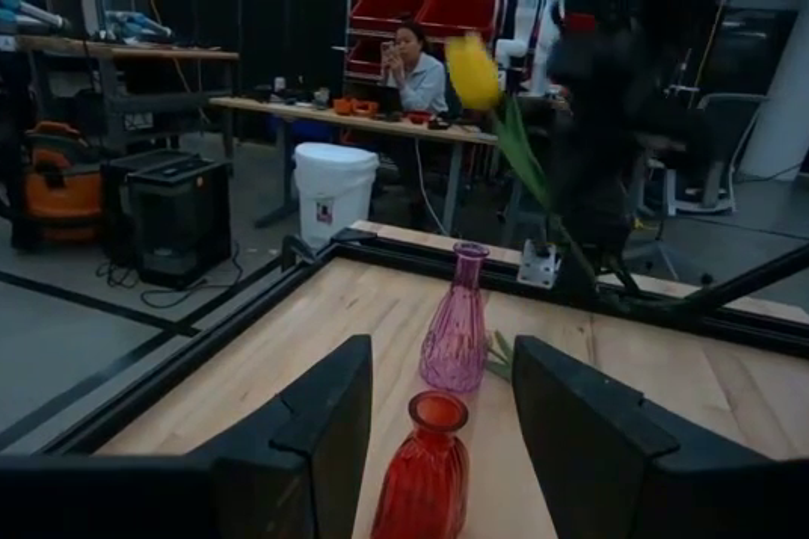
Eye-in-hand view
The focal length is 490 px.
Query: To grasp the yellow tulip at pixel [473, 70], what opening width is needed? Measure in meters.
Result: The width across the yellow tulip at pixel [473, 70] works out to 0.034 meters.
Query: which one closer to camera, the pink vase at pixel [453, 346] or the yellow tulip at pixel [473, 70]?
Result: Measured from the camera, the closer of the pink vase at pixel [453, 346] and the yellow tulip at pixel [473, 70] is the yellow tulip.
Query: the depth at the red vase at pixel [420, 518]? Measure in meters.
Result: From where the picture was taken, the red vase at pixel [420, 518] is about 0.311 meters away.
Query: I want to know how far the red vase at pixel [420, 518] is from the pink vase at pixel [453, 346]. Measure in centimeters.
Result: From the red vase at pixel [420, 518] to the pink vase at pixel [453, 346] it is 19.8 centimeters.
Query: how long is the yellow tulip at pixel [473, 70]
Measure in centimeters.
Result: The longest measurement of the yellow tulip at pixel [473, 70] is around 5.0 centimeters.
